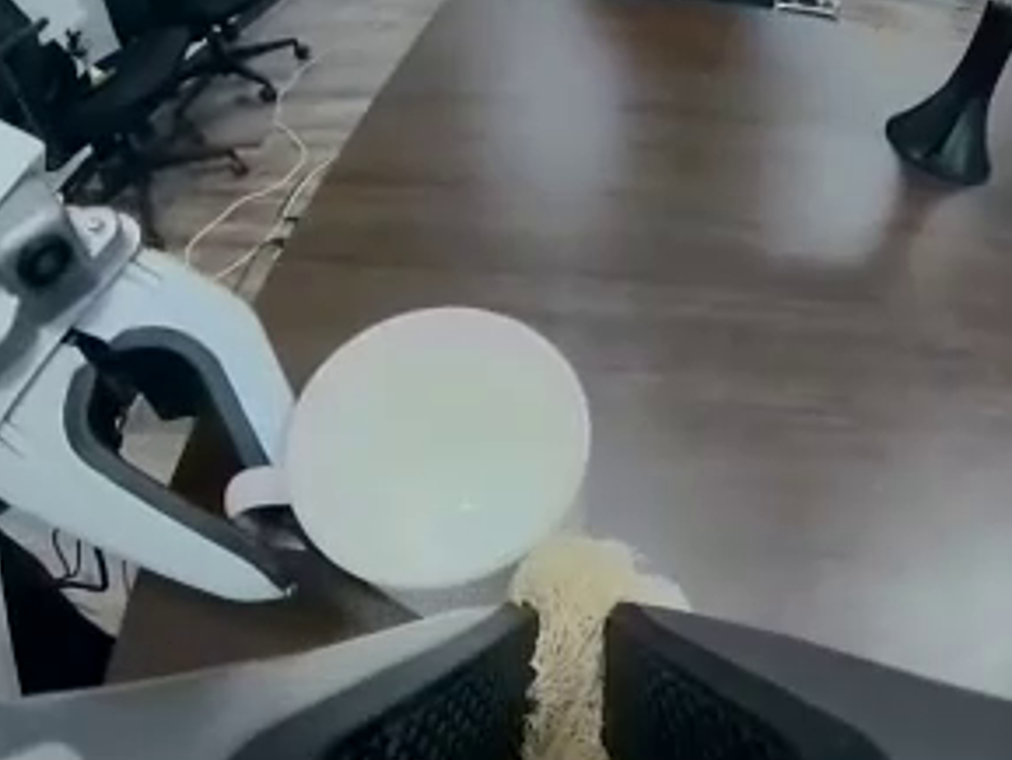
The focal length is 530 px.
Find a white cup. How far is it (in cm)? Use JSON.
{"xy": [439, 443], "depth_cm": 13.0}
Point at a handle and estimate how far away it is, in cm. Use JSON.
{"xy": [260, 485], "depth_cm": 13.5}
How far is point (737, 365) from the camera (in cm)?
25.9
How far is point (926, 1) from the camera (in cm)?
273.5
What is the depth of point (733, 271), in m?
0.296
